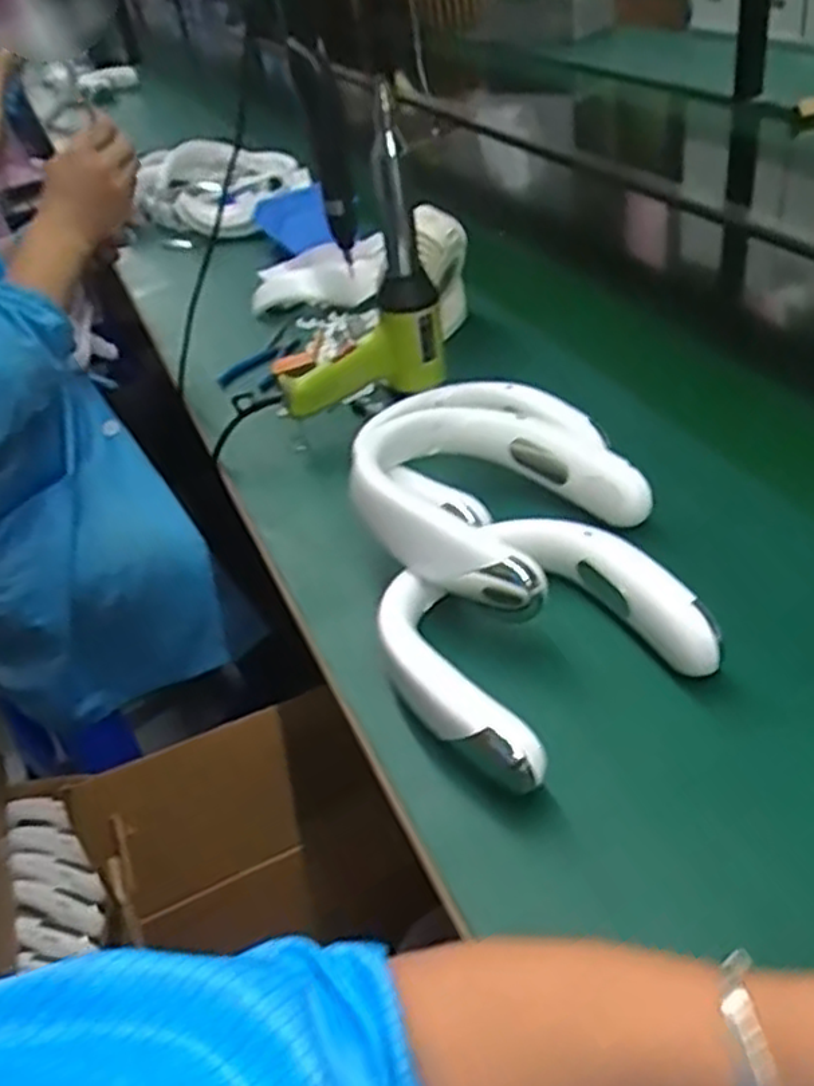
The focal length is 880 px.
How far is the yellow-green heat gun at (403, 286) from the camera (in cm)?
80.9
